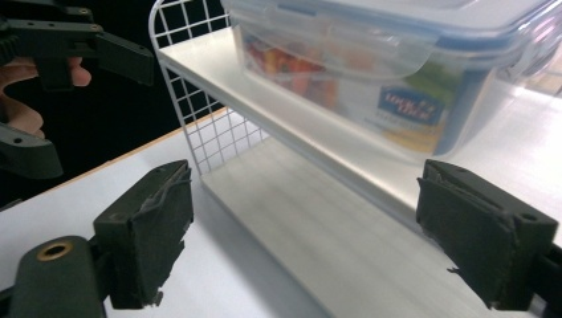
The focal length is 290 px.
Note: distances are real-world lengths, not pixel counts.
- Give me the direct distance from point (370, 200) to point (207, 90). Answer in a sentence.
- The Euclidean distance from point (370, 200) to point (207, 90) measures 17.2 cm.
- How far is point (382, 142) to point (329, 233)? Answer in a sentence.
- The straight-line distance between point (382, 142) and point (329, 233) is 19.9 cm.
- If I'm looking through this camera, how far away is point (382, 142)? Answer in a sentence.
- The estimated depth of point (382, 142) from the camera is 16.3 cm.
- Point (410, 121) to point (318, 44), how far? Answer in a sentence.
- As the crow flies, point (410, 121) to point (318, 44) is 6.8 cm.
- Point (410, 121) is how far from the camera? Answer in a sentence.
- The z-distance from the camera to point (410, 121) is 14.7 cm.
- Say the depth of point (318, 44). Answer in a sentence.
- The camera depth at point (318, 44) is 16.8 cm.
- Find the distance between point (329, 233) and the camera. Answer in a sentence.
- In this image, the depth of point (329, 233) is roughly 33.7 cm.
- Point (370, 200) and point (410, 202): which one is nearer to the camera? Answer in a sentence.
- Between point (410, 202) and point (370, 200), the nearer to the camera turns out to be point (410, 202).
